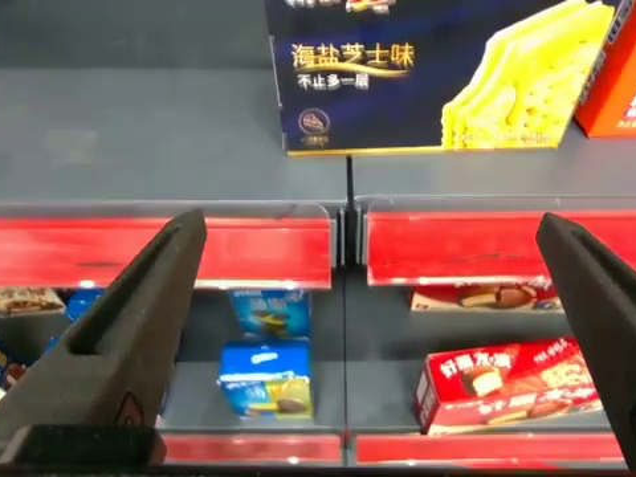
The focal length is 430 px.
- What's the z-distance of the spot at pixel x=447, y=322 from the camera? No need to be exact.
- 619 millimeters
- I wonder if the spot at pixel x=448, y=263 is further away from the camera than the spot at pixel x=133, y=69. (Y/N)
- N
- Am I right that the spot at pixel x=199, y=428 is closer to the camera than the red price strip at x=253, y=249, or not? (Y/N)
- N
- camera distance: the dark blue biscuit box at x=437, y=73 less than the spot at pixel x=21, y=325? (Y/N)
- Y
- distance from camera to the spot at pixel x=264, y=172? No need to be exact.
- 251 millimeters
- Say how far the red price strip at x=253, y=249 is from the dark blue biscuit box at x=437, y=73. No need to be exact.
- 134 millimeters
